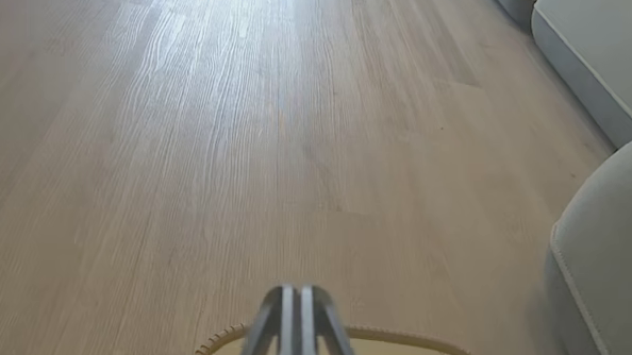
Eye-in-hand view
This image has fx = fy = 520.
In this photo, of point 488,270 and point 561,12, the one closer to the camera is point 488,270.
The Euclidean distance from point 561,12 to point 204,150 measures 1.193 m.
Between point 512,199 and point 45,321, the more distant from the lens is point 512,199.
